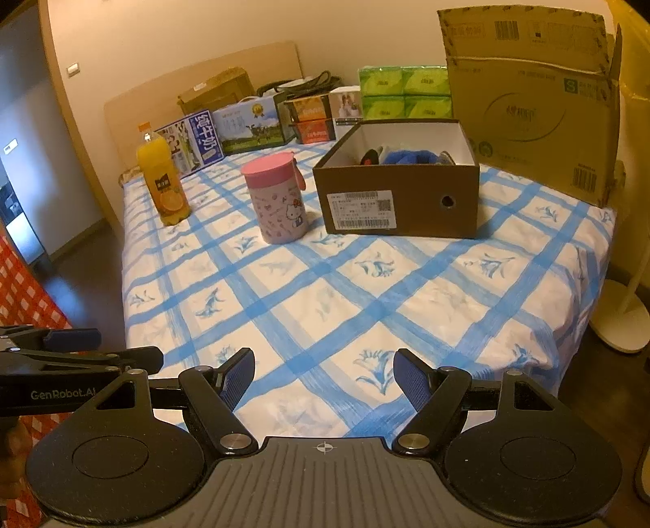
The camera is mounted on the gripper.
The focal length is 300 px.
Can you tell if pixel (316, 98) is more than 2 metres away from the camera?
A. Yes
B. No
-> B. No
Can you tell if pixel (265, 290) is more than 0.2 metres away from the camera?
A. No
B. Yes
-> B. Yes
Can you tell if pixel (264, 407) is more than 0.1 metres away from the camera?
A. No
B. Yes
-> B. Yes
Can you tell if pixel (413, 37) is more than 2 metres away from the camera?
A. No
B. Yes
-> A. No
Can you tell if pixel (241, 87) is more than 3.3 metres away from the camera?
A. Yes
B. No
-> B. No
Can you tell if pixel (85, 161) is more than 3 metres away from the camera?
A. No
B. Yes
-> A. No
